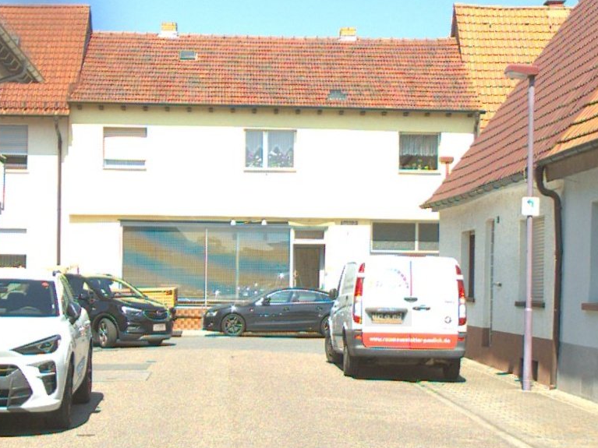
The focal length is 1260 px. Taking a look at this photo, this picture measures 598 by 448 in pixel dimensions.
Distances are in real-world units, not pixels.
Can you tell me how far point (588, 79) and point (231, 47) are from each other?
76.4 ft

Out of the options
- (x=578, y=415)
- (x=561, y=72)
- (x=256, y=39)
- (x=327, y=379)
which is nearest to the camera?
(x=578, y=415)

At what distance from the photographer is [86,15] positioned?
42115 mm

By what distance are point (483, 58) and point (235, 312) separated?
41.4ft

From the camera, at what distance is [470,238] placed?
2647 centimetres

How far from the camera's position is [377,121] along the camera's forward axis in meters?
38.6

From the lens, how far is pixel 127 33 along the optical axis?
1683 inches

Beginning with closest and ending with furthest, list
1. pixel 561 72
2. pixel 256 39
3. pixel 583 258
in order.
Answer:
pixel 583 258
pixel 561 72
pixel 256 39

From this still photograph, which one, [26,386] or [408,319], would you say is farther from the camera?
[408,319]

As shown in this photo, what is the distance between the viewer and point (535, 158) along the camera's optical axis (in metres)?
18.8

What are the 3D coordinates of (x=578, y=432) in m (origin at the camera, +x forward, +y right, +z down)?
(13.27, 2.94, 2.10)

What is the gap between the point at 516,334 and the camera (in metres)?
21.3

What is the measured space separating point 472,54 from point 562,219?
23.9 meters

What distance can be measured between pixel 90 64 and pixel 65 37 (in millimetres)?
1433

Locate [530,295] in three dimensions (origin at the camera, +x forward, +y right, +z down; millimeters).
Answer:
(21139, 3868, 1151)

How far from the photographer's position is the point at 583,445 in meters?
12.3

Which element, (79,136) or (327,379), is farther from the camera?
(79,136)

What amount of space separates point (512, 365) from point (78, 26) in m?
24.3

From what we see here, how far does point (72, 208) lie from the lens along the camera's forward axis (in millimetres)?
37877

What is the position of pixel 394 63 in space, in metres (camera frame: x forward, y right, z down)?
(41.42, 3.10, -4.99)

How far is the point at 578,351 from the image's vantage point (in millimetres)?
17661

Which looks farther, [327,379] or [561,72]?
[561,72]

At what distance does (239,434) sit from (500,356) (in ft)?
36.0
